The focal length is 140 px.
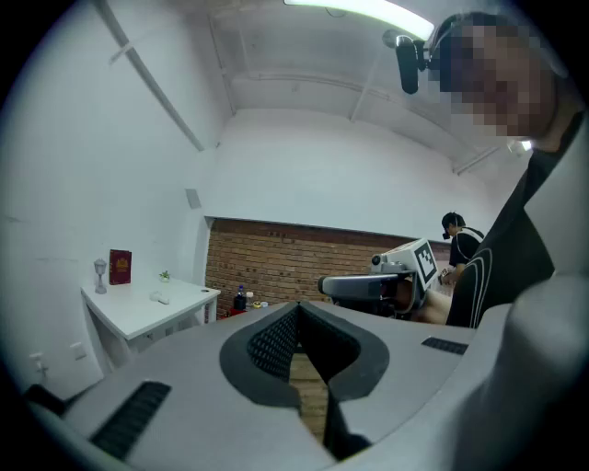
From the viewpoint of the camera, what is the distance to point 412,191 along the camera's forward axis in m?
1.450

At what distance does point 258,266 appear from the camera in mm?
1412

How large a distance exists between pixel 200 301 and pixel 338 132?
2.228m

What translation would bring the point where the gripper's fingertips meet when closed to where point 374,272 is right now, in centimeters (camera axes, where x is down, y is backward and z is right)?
(1.2, -10.0, 12.3)

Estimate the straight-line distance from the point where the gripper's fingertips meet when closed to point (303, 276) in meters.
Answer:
1.361

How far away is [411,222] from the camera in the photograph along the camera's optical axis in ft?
4.556

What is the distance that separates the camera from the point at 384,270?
0.634 ft

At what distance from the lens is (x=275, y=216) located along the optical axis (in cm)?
133.9

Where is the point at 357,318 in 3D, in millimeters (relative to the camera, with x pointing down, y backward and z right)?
(49, -69, 36)

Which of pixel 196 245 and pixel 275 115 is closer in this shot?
pixel 196 245

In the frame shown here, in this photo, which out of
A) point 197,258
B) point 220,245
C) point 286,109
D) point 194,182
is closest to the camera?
point 194,182

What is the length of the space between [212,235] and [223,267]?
380 mm

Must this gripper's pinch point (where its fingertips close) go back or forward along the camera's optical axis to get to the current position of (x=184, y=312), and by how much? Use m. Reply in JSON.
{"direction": "forward", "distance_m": 0.449}

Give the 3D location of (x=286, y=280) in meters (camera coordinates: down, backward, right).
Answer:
(0.483, -1.401, -0.092)

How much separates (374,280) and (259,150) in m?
1.717

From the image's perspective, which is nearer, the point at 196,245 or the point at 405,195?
the point at 196,245

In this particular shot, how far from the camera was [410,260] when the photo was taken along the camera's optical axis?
0.160 m

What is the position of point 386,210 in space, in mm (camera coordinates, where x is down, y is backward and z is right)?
(-266, -1390, 1017)

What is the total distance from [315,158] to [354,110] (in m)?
0.995

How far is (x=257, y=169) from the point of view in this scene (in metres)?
1.396

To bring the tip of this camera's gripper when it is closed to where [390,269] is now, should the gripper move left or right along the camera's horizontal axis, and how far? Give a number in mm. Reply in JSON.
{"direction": "right", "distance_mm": 137}

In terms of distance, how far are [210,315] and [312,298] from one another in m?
0.979

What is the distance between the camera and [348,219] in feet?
4.453

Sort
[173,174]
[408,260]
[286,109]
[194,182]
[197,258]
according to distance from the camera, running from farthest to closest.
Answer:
[286,109], [197,258], [194,182], [173,174], [408,260]

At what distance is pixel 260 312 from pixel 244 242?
1.463 m

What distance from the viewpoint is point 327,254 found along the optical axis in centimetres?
145.1

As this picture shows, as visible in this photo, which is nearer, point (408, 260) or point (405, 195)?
point (408, 260)
